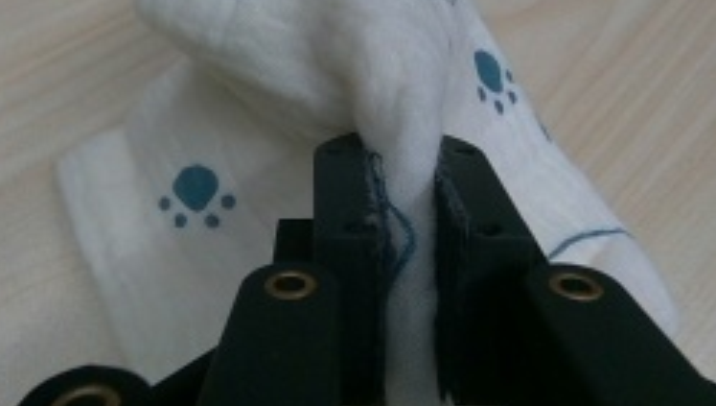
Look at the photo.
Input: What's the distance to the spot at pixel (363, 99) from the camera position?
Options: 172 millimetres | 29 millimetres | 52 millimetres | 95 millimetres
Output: 95 millimetres
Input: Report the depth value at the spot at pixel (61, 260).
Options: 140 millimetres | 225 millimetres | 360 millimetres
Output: 140 millimetres
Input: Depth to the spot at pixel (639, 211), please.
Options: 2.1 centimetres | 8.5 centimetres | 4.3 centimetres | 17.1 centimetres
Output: 17.1 centimetres
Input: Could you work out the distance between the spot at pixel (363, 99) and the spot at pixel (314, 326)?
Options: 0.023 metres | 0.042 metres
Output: 0.042 metres
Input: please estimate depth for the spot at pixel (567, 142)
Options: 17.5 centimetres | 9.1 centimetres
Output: 17.5 centimetres
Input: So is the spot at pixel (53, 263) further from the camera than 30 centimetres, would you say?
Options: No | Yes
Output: No
